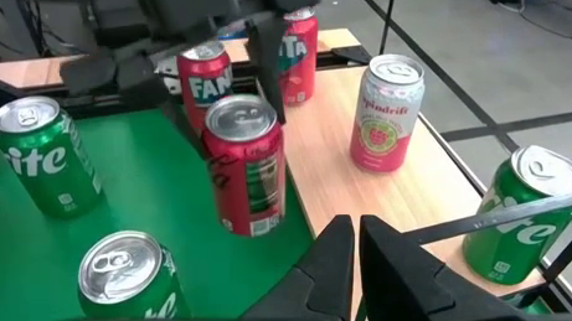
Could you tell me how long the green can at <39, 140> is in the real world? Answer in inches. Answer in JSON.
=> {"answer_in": 5.1}
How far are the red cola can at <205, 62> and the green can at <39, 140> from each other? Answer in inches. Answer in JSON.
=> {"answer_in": 7.5}
